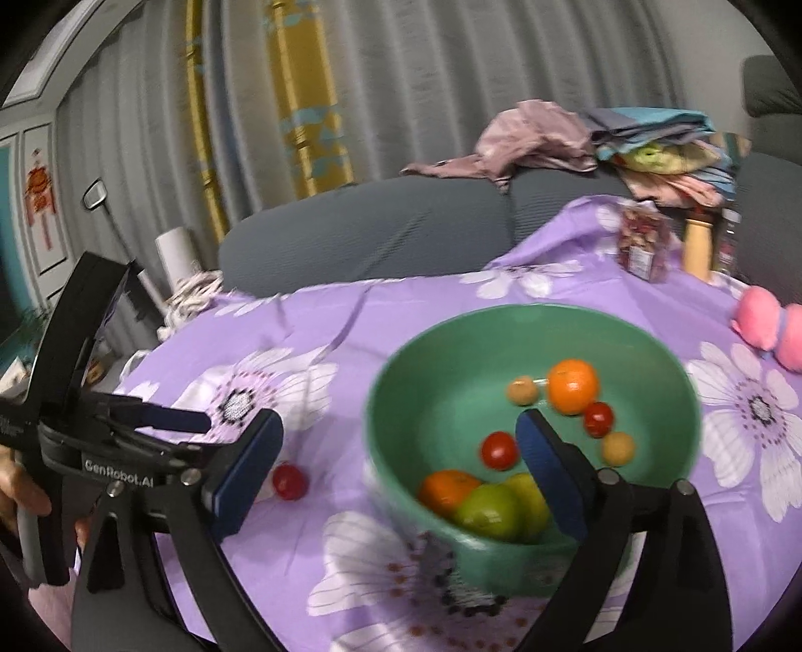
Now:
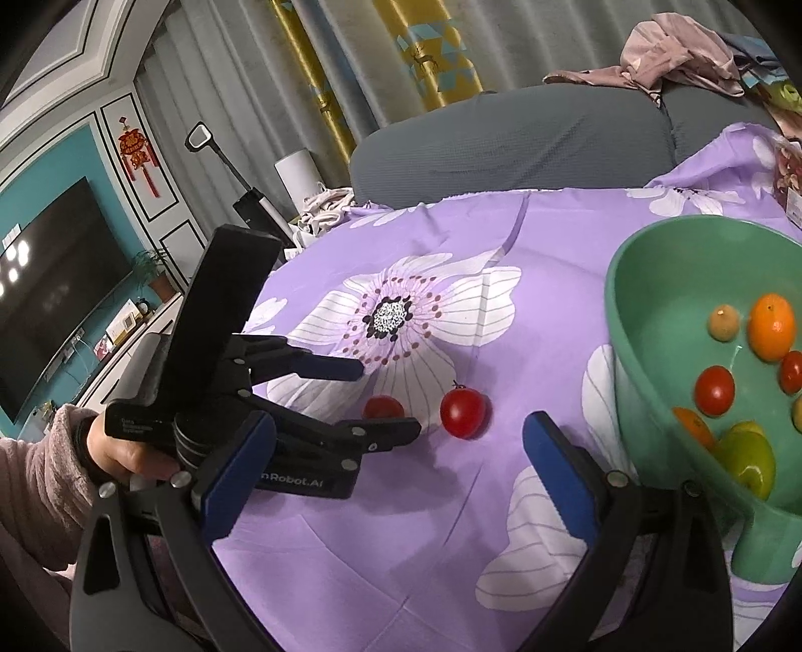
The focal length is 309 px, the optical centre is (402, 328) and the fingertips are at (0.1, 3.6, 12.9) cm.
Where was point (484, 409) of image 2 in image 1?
[303, 479]
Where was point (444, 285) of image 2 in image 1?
[279, 380]
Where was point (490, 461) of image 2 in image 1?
[312, 516]
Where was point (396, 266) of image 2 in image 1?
[244, 361]
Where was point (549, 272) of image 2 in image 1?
[358, 366]
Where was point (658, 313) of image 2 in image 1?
[454, 390]
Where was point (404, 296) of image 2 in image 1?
[249, 389]
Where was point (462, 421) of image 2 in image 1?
[288, 488]
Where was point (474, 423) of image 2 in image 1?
[298, 489]
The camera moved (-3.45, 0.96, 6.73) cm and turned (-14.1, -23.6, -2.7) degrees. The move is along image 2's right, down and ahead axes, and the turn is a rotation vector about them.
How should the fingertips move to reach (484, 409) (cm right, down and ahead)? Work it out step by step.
Same point in image 1: (303, 479)
Lens distortion: too large to triangulate
Depth ≈ 17.2 cm
Right of the camera ≈ 4.8 cm
Down from the camera ≈ 4.8 cm
Offset = (right, down, depth) - fingertips = (4.8, 4.8, 17.2) - (0.1, 3.6, 12.9) = (4.7, 1.2, 4.3) cm
Would the fingertips close on that exact spot? no
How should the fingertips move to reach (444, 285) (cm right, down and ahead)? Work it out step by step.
Same point in image 1: (279, 380)
Lens distortion: too large to triangulate
Depth ≈ 27.2 cm
Right of the camera ≈ 3.8 cm
Down from the camera ≈ -3.9 cm
Offset = (right, down, depth) - fingertips = (3.8, -3.9, 27.2) - (0.1, 3.6, 12.9) = (3.7, -7.5, 14.3) cm
Would the fingertips close on that exact spot? no
